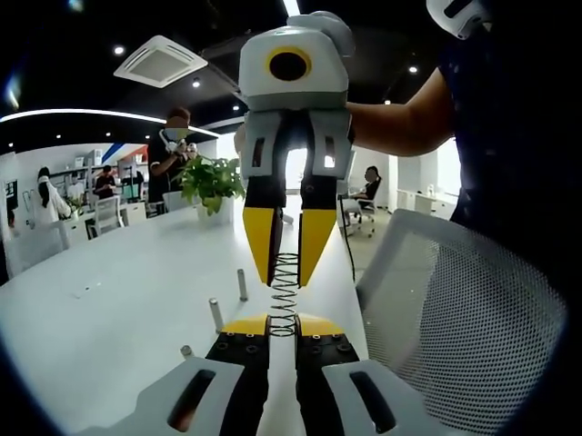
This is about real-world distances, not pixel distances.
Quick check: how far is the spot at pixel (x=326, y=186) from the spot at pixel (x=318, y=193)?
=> 0.007 meters
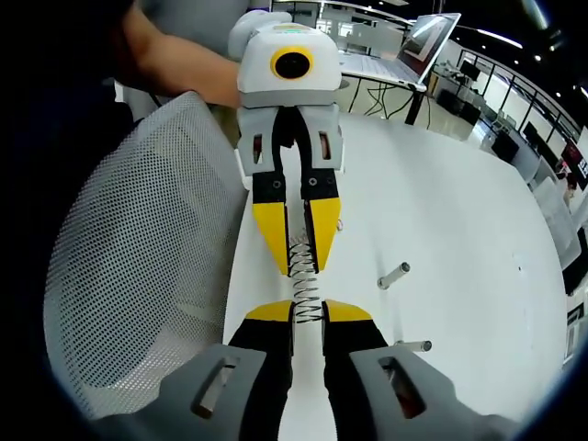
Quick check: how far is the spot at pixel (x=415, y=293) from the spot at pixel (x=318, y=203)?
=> 0.193 meters
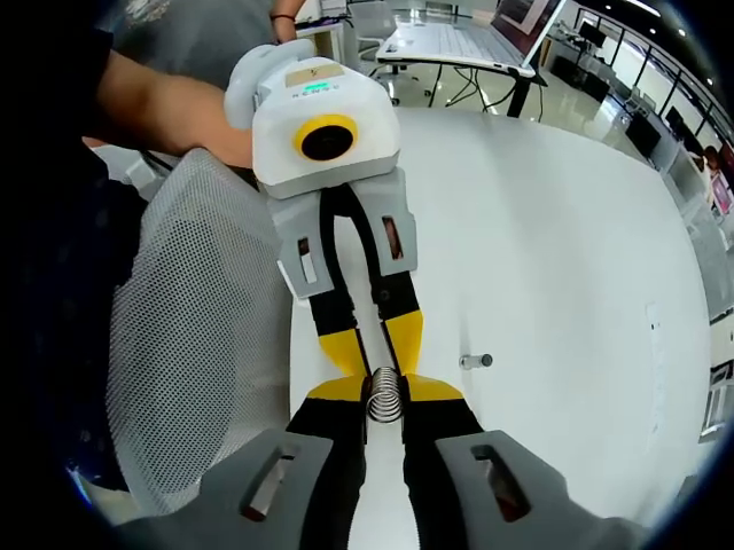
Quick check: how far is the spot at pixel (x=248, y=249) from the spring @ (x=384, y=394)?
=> 0.220 meters
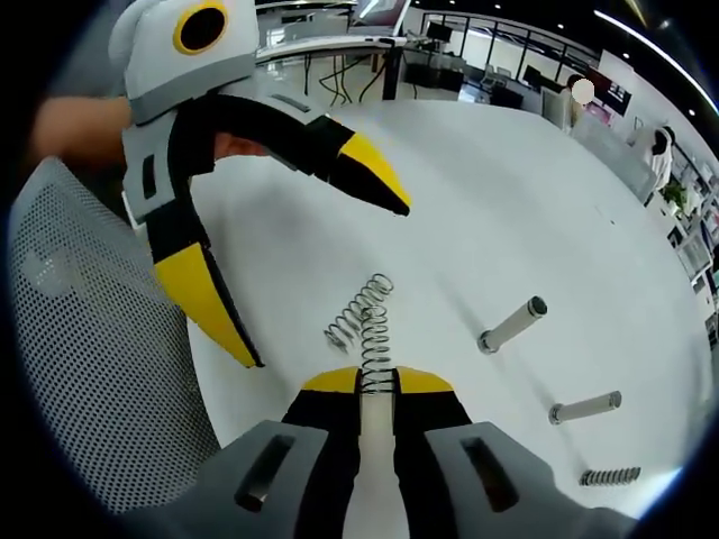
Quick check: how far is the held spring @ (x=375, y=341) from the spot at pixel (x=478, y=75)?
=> 5.847 meters
